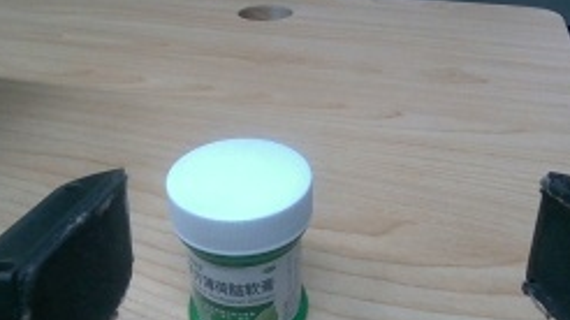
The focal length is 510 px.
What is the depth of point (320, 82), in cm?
32.4
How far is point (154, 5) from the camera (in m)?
0.475
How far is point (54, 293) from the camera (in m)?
0.067
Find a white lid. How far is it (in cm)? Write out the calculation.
Pixel: (242, 179)
Edges: (170, 197), (311, 197)
Apparent size = 311 - 170 = 141 px
Physical size ≈ 3.7 cm
Depth = focal length · physical size / apparent size = 510 · 3.7 / 141 = 13.4 cm
